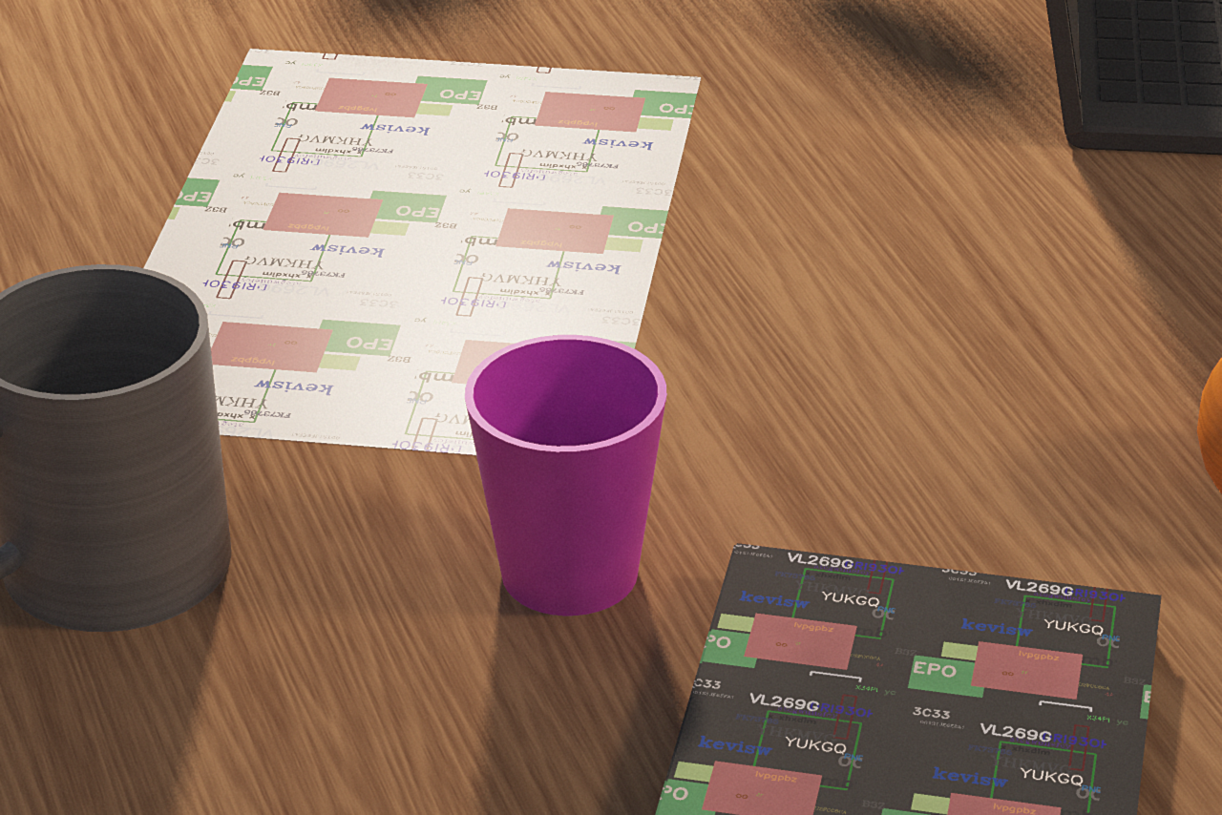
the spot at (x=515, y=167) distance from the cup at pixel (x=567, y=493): 32.1 cm
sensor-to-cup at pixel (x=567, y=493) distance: 107.9 cm
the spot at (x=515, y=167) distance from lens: 137.0 cm
